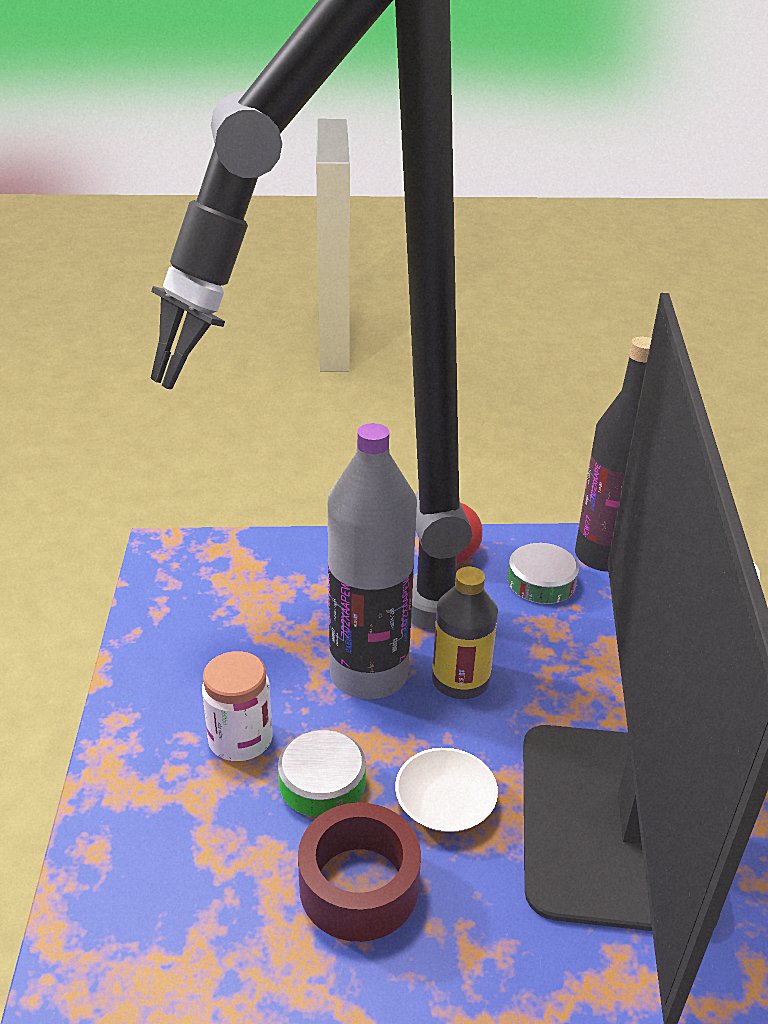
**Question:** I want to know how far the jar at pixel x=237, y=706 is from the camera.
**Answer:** 0.948 meters

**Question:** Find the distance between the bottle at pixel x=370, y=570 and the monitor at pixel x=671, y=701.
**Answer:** 0.338 meters

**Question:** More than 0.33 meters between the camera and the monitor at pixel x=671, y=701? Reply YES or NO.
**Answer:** YES

